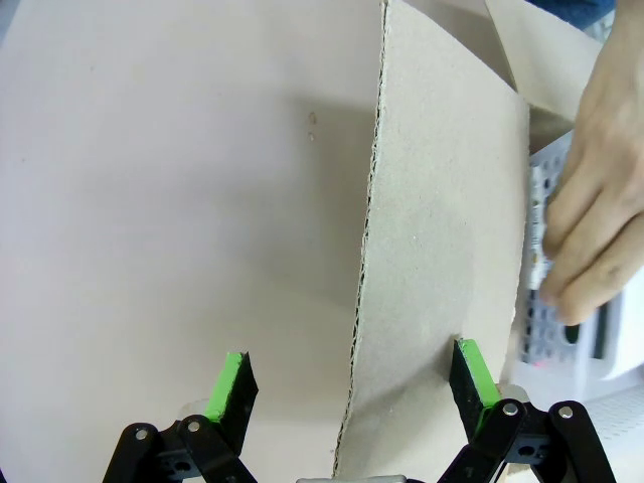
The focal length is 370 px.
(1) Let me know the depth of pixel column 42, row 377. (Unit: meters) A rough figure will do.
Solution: Pixel column 42, row 377 sits about 0.24 m away.
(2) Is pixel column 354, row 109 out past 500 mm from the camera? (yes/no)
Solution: No.
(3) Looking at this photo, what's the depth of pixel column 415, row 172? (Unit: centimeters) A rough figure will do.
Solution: The camera is 12 cm from pixel column 415, row 172.
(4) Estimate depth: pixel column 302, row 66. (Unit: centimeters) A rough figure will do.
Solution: Depth: 26 cm.
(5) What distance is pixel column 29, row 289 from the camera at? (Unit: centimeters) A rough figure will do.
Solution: Close to 24 cm.
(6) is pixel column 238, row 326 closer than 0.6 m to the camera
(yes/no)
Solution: Yes.
